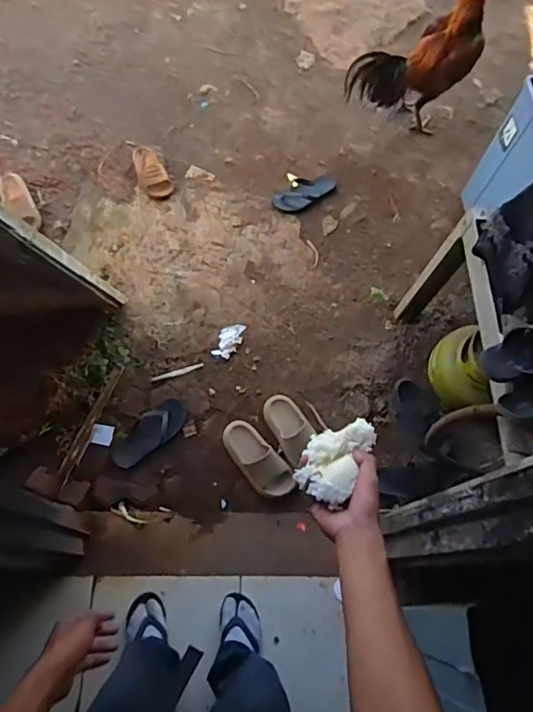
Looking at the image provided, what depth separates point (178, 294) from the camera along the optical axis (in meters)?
1.798

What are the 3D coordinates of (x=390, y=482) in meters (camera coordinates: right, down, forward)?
(0.369, 0.377, 1.560)

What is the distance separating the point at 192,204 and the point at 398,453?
44.68 inches

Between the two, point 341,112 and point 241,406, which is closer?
point 241,406

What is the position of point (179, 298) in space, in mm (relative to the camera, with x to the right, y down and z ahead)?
(-296, -195, 1788)

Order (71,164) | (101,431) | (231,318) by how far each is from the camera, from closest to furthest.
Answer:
(101,431)
(231,318)
(71,164)

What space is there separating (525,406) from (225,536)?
35.63 inches

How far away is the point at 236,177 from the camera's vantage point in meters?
1.956

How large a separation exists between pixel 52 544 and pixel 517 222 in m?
1.355

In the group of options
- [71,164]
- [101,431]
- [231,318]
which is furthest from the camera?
[71,164]

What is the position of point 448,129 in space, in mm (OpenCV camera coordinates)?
(793, -988, 2288)

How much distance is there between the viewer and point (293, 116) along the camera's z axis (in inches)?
81.24

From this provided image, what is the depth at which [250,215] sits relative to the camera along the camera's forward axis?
1.945 meters

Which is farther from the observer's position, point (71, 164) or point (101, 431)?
point (71, 164)

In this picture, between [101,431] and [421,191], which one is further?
[421,191]

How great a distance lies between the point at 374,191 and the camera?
1.976 m

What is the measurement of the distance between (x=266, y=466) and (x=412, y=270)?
2.865ft

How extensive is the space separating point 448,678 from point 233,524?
69.0 cm

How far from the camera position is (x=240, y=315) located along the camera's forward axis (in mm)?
1779

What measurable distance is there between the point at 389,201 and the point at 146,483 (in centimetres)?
131.8

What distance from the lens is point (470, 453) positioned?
154.2cm

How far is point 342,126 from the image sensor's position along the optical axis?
6.688 ft

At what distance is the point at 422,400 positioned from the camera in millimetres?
1616
